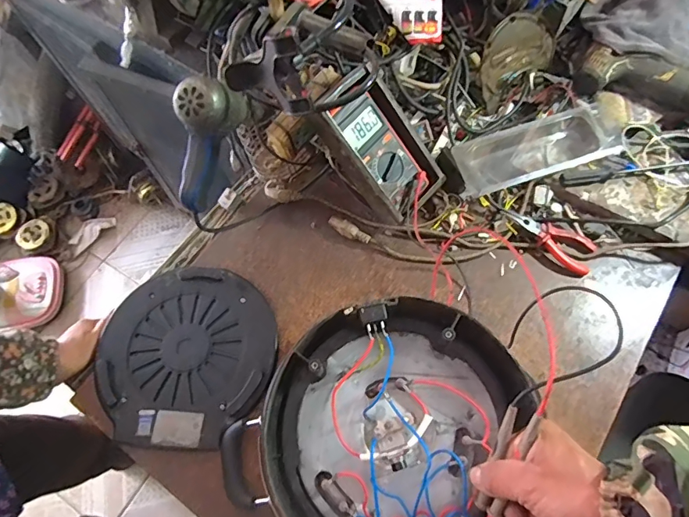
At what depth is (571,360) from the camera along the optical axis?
608 millimetres

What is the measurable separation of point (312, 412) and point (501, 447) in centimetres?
17.8

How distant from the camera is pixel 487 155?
2.321 ft

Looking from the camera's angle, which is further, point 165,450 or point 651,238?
point 651,238

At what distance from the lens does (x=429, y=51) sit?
0.721 meters

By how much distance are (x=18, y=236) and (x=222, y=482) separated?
1.337 meters

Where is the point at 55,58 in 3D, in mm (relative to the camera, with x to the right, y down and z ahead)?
(-785, -544, 1224)

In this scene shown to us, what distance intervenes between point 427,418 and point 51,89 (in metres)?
1.571

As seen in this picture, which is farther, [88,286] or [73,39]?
[88,286]

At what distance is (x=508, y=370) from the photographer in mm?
435

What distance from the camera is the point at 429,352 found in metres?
0.467

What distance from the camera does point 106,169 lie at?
1581mm

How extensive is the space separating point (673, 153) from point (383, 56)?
0.457 m

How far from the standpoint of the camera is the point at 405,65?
700 millimetres

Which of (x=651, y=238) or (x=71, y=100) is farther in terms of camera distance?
(x=71, y=100)

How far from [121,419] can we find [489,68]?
747 mm

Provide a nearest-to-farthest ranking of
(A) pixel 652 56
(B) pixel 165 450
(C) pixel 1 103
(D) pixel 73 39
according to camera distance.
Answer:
1. (B) pixel 165 450
2. (A) pixel 652 56
3. (D) pixel 73 39
4. (C) pixel 1 103

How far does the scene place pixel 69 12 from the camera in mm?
912

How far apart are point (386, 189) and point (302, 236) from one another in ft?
0.478

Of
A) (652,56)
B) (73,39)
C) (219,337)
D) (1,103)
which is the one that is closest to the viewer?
(219,337)

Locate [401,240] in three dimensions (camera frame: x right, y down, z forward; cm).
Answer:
(8.5, -2.7, 67.3)

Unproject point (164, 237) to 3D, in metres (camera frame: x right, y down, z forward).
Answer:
(-0.610, -0.073, 1.528)

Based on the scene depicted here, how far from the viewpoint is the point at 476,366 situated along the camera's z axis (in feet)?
1.510
